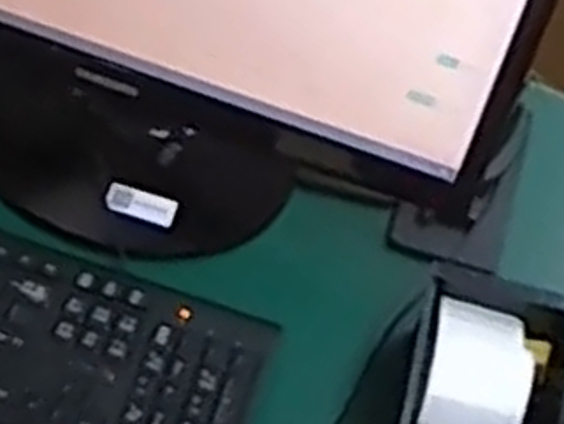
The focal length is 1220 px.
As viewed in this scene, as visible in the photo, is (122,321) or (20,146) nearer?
(122,321)

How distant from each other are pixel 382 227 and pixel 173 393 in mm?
212

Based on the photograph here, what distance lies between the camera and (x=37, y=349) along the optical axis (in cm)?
82.9

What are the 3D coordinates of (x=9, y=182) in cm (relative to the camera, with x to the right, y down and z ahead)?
(-22.1, -2.4, 98.0)

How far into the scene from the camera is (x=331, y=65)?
31.02 inches

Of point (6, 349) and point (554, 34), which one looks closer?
point (6, 349)

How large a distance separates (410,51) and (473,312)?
18.5 centimetres

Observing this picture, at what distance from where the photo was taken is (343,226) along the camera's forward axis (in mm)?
924

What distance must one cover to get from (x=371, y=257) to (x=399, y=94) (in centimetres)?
17.2

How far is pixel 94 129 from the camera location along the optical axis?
95.1 centimetres

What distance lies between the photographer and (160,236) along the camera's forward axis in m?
0.90

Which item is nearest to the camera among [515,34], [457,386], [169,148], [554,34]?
[515,34]

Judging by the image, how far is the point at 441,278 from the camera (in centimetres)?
83.8

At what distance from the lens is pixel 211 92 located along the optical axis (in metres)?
0.84

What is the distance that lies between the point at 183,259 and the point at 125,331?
7.6 cm

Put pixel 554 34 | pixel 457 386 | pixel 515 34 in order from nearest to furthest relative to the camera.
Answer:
1. pixel 515 34
2. pixel 457 386
3. pixel 554 34

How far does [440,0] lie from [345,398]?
0.931ft

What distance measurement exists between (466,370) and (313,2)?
0.25 metres

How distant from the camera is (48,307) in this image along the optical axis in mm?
839

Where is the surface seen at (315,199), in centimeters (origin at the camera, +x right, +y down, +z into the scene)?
(2.5, -0.9, 93.7)

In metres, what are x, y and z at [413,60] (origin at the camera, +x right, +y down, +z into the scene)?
(0.079, -0.092, 0.760)

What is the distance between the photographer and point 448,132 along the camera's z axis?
78.1 centimetres

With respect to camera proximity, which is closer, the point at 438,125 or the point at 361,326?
the point at 438,125
